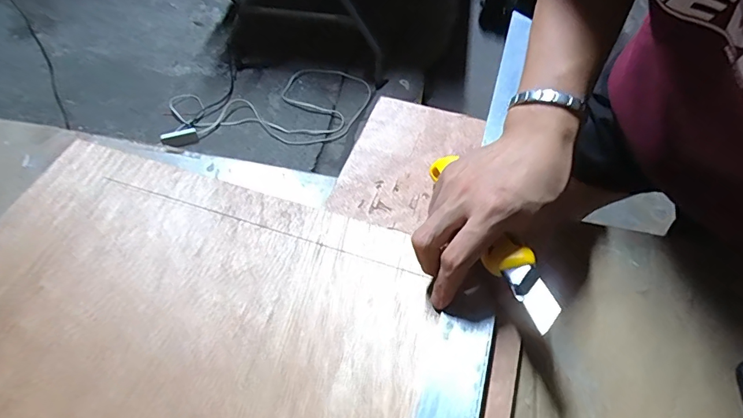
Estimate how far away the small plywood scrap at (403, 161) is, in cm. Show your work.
Endpoints: (437, 108), (376, 225)
True span ~ 12.5 cm
Span in the image = sqrt((437 - 376)**2 + (225 - 108)**2) = 132 px
Focal length ~ 440 px
Depth = focal length * true span / span in the image = 440 * 12.5 / 132 = 41.7 cm
